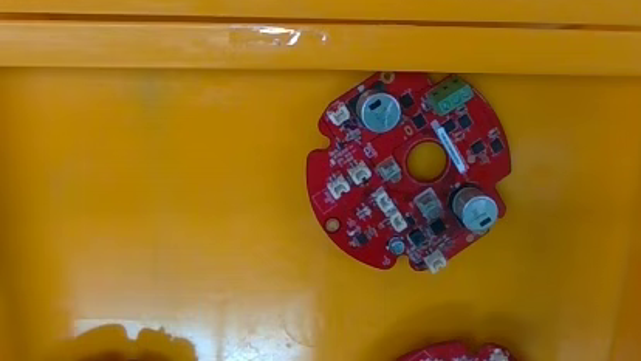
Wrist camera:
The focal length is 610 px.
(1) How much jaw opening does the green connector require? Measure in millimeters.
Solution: 18
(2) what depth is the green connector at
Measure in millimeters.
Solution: 254
